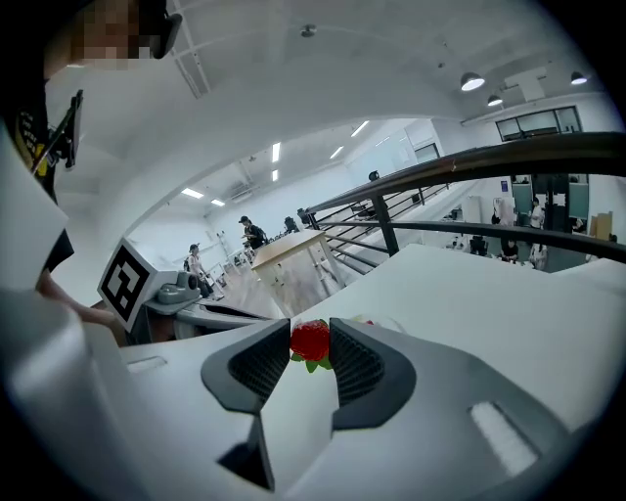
How far off is the spot at pixel <201, 172> from whoever took this picture? Answer in m. Format: JSON -> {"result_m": 1.72}
Give me the range from the camera to the spot at pixel <326, 127>. Answer in m. Format: JSON -> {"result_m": 2.17}
How much is the distance from the spot at pixel <201, 172> to the spot at pixel <244, 288>? Answer in m. Format: JSON -> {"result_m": 2.84}
Seen from the camera, which is farther off, the spot at pixel <244, 288> or the spot at pixel <265, 210>? Format: JSON -> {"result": "spot at pixel <265, 210>"}
How much distance lies between the spot at pixel <326, 127> and the spot at pixel <294, 252>, point to point? Answer in m. Format: JSON -> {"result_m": 2.34}
